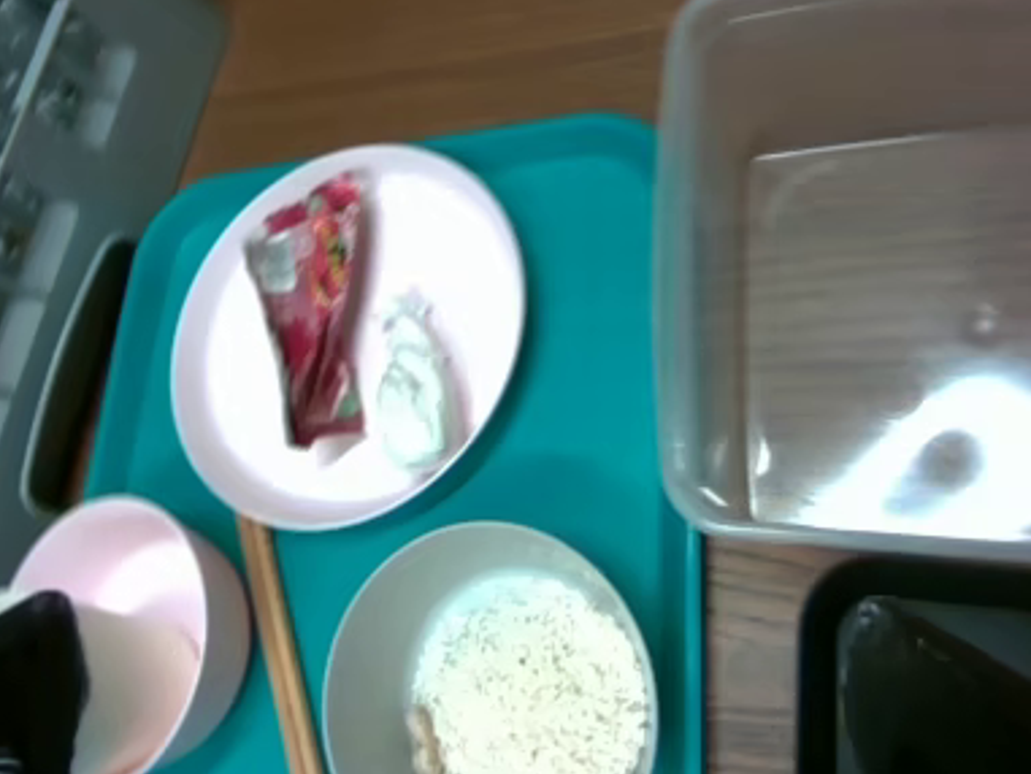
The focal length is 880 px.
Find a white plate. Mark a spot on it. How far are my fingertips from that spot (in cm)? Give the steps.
Where the fingertips would meet: pixel (458, 643), depth ≈ 9.5 cm
White plate: pixel (442, 253), depth ≈ 41.2 cm
Forward = object depth - fingertip depth = 41.2 - 9.5 = 31.7 cm
Right of the fingertips ≈ -0.8 cm
Down from the fingertips ≈ -6.6 cm
Straight-line distance = √(forward² + right² + down²) = √(31.7² + (-0.8)² + (-6.6)²) = 32.4 cm
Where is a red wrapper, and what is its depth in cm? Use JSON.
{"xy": [301, 255], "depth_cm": 43.2}
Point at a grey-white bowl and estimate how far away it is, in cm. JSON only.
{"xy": [483, 550], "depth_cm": 32.8}
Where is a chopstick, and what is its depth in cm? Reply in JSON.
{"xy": [255, 537], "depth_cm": 40.2}
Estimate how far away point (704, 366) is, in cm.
27.1
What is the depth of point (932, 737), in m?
0.077
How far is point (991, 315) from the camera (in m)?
0.315
